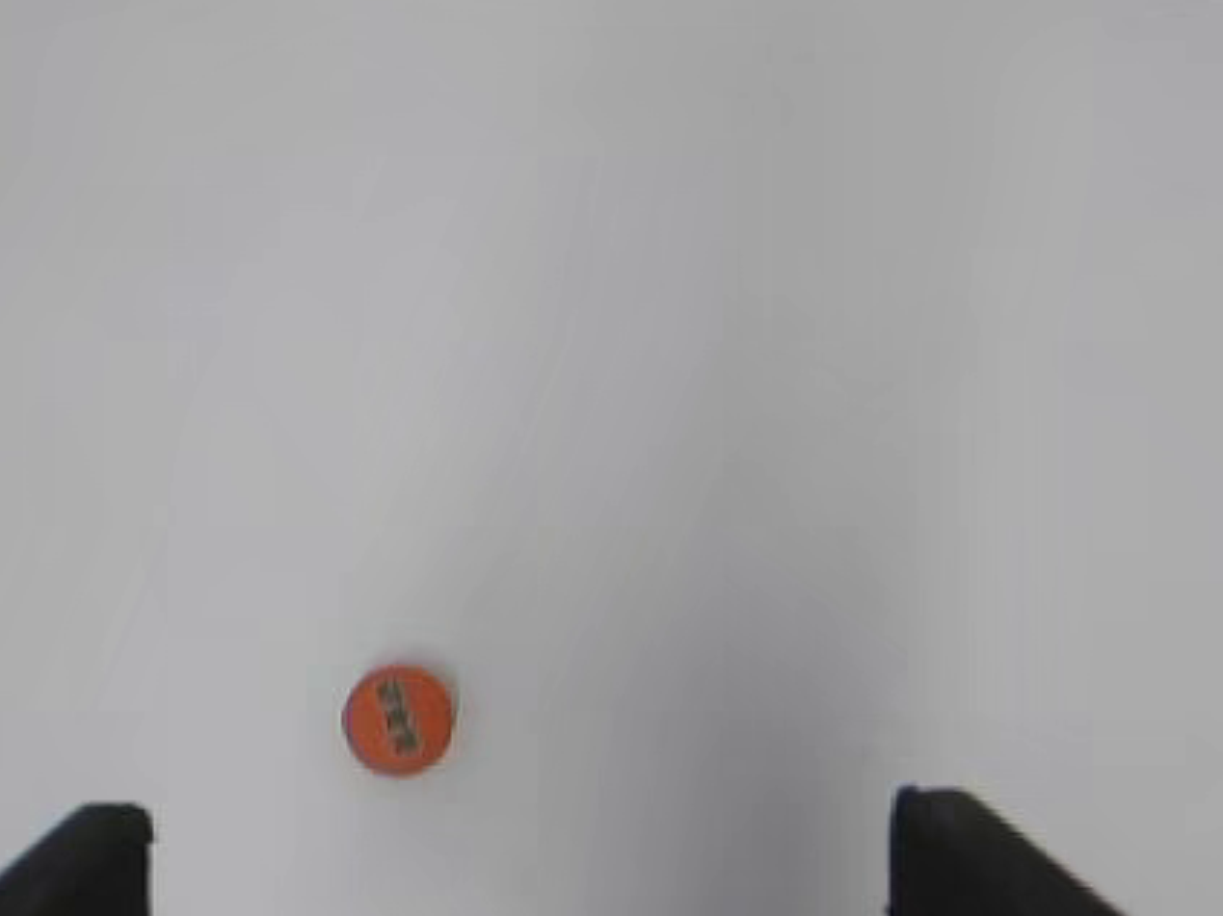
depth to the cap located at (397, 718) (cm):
37.4
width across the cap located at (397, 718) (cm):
3.0
